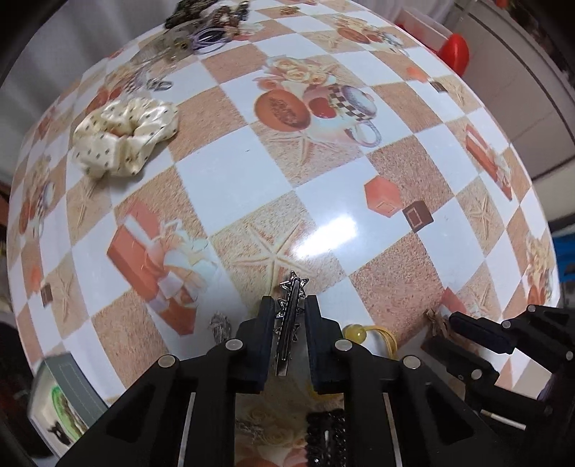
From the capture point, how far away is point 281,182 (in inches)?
5.75

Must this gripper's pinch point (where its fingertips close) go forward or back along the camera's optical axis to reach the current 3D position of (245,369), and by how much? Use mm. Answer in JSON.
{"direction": "back", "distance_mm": 65}

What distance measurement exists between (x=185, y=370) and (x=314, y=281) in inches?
3.67

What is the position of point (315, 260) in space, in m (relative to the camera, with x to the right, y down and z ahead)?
(0.016, 0.010, 0.139)

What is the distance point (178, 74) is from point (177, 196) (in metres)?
0.158

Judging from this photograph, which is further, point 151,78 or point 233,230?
point 151,78

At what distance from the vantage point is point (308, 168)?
0.490 feet

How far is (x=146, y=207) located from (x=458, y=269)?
0.250 metres

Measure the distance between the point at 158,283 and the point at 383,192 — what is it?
0.565 ft

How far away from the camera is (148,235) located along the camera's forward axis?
5.29 inches

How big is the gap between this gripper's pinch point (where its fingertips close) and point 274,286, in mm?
14

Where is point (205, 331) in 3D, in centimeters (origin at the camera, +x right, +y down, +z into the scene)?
(-5.4, 5.5, 12.7)

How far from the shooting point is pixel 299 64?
6.73 inches

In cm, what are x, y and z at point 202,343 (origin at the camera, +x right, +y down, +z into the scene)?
(-5.6, 6.4, 12.5)

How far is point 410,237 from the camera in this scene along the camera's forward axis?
0.146 metres

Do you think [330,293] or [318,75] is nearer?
[330,293]

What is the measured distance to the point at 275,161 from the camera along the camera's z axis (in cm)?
14.9

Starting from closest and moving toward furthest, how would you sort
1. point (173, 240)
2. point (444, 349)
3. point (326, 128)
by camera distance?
point (444, 349), point (173, 240), point (326, 128)

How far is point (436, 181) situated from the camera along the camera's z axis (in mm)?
156

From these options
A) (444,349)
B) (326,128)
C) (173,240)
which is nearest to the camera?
(444,349)

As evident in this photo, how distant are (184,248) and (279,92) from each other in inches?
5.97

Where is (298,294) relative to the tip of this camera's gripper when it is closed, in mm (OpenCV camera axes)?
(5, -6, -2)

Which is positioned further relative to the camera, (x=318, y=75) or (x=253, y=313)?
(x=318, y=75)

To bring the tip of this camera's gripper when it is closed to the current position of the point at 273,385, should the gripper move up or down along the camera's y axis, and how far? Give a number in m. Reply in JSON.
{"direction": "down", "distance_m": 0.056}

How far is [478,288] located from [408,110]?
182 mm

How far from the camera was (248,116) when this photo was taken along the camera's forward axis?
155 mm

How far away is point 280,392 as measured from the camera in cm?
12.3
